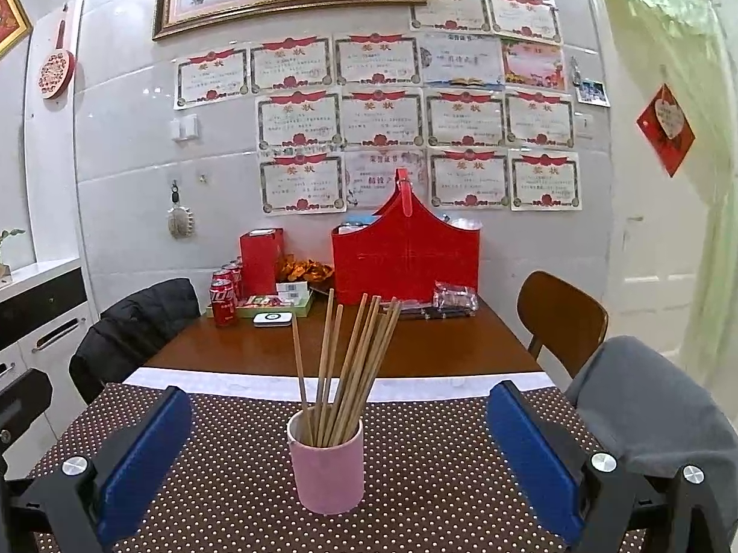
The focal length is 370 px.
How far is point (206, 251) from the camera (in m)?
1.260
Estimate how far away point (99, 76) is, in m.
1.093
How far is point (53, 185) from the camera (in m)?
1.211
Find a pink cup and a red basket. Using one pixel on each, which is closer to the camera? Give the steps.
Pink cup: pixel (329, 477), depth ~ 35.0 cm
Red basket: pixel (406, 251), depth ~ 99.6 cm
Compare the depths: 35.0 < 99.6
Answer: pink cup
